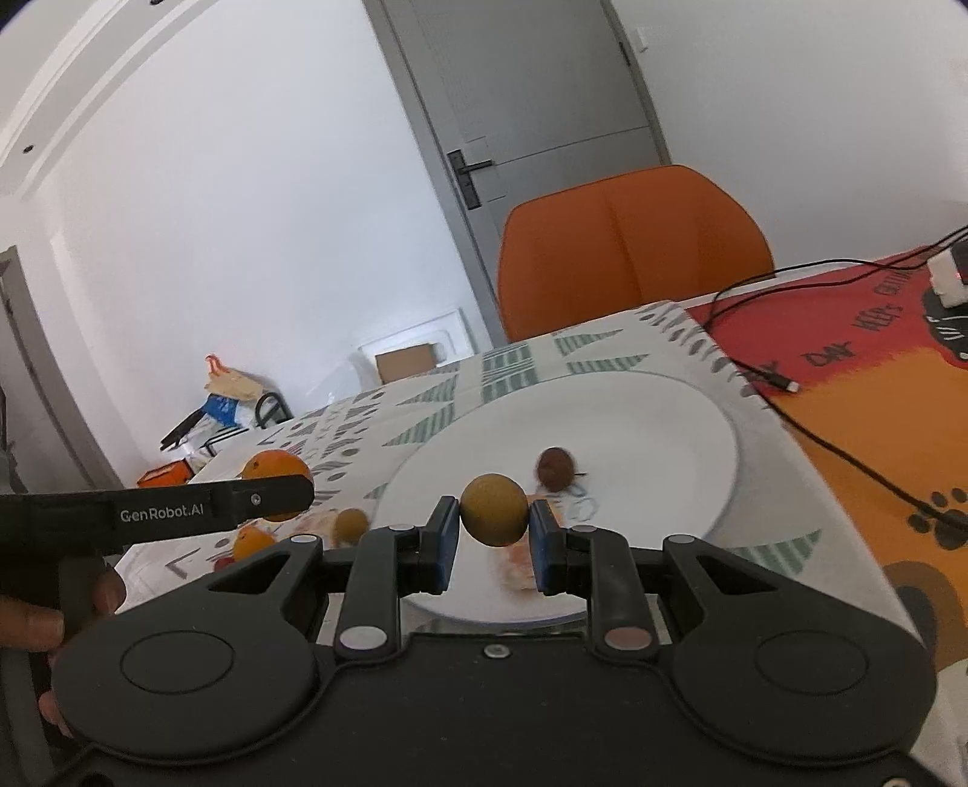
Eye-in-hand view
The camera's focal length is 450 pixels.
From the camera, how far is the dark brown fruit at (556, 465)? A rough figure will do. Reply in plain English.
The dark brown fruit at (556, 465) sits 267 mm from the camera.

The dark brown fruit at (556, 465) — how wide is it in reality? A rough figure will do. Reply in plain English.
To grasp the dark brown fruit at (556, 465), the gripper must open about 25 mm.

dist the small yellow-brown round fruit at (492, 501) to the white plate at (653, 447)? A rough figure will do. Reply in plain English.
The segment joining the small yellow-brown round fruit at (492, 501) and the white plate at (653, 447) has a length of 163 mm.

